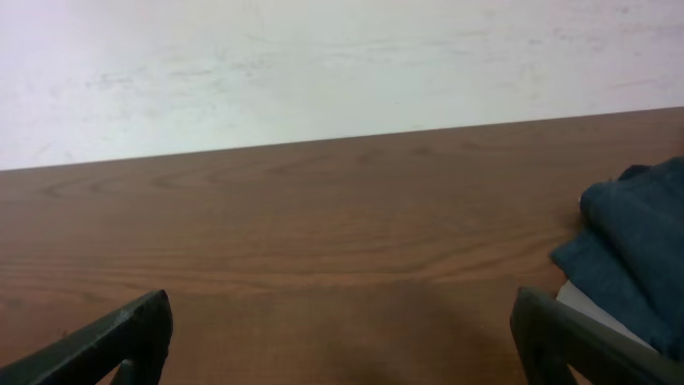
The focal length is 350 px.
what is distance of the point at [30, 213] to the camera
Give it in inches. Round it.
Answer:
20 inches
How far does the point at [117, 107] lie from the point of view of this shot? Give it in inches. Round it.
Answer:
23 inches
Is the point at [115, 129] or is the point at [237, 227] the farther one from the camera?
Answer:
The point at [115, 129]
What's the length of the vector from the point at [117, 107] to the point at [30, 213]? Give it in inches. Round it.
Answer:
8 inches
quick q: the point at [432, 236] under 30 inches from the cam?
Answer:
Yes
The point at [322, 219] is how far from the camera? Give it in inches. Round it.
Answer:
16 inches
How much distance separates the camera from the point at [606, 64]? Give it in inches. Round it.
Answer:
21 inches
